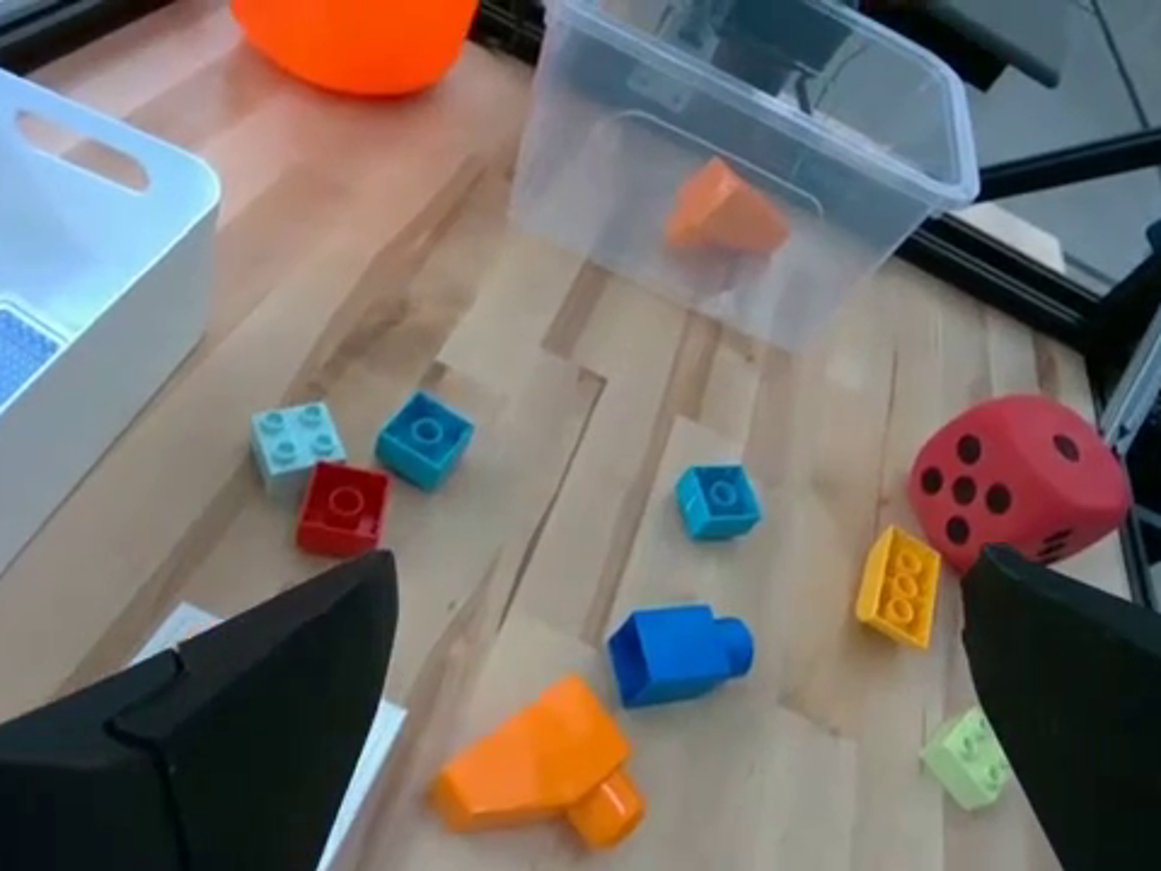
- depth of the blue brick at [680, 649]: 324 millimeters
- the red plastic two-stud brick at [347, 492] depth (from camera): 324 millimeters
- the blue brick at [680, 649] width (real): 38 millimeters
- real length of the blue brick at [680, 649]: 62 millimeters
